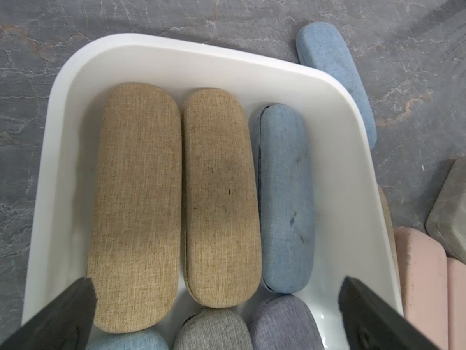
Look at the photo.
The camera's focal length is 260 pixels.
Q1. How far ahead of the fingertips, in the direction they point, is the blue fabric case @ (x=279, y=130)? A rough figure will do.
A1. That'd be 6 inches.

Q2. Is the white storage bin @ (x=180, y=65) beyond where the jaws end up after a 10 inches advance along their pointing direction? True or false?
A2. False

Q3. what correction lines the end effector up with the white storage bin? horizontal and vertical
A rough figure will do.
A3. Move the gripper 1 inch to the left and 2 inches up.

Q4. Which way, and how far, should the hand shift sideways to be centered on the blue fabric case @ (x=279, y=130)? A rough figure will do.
A4. 2 inches to the right.

